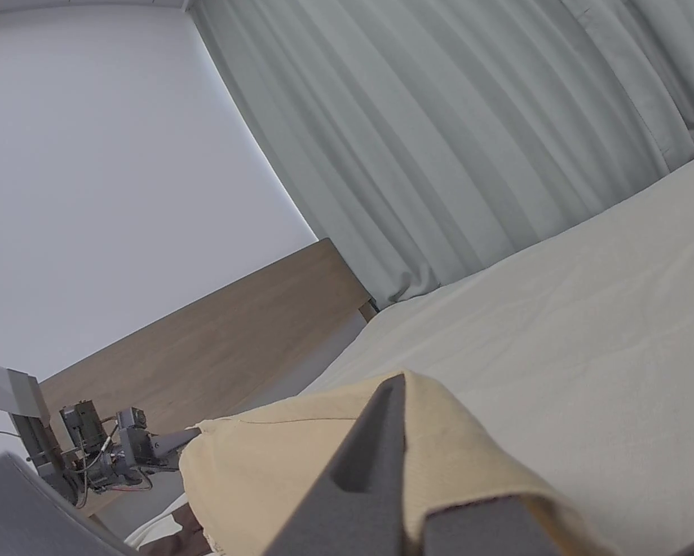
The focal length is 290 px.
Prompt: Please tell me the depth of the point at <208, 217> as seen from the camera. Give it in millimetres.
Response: Estimated at 1305 mm.

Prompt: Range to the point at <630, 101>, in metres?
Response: I'd estimate 0.495 m.

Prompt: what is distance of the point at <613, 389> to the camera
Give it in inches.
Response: The point at <613, 389> sits about 10.0 in away.

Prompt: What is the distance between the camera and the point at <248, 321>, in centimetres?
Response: About 115.5 cm from the camera.

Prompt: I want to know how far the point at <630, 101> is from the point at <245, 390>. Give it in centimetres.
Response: 158.5 cm

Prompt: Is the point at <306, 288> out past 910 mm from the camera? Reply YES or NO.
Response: YES.

